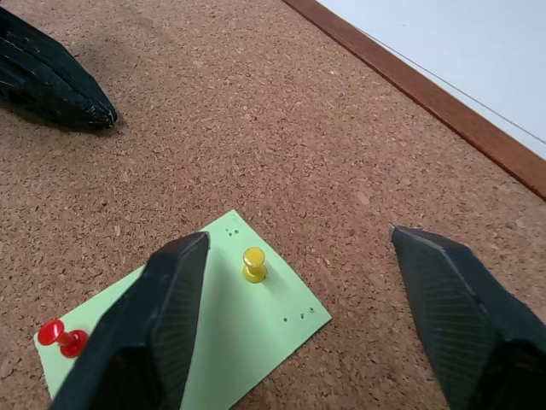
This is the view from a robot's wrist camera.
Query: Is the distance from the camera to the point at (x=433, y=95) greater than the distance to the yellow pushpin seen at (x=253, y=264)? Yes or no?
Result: Yes
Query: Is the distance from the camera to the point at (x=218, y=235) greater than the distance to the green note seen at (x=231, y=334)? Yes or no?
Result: Yes
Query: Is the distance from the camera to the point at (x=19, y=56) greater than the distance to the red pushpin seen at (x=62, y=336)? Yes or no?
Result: Yes
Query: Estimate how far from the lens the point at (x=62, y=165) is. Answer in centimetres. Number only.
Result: 14.2
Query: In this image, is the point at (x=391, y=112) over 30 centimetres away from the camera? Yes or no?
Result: No
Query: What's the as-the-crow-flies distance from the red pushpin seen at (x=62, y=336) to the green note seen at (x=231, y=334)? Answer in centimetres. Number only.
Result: 4.7
